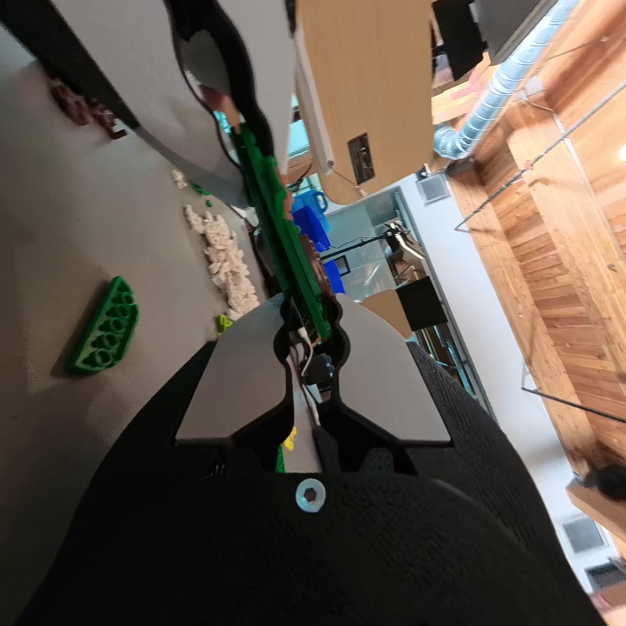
Could you estimate how much farther point column 400, row 249 is from the camera than point column 225, row 299? Answer in cm. 139 cm
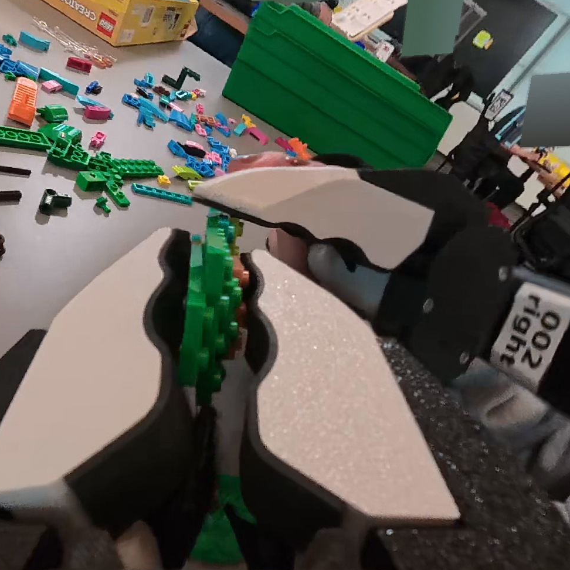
Could you estimate how much farther point column 46, row 3 is from the camera than point column 30, row 477? Answer in cm. 45 cm
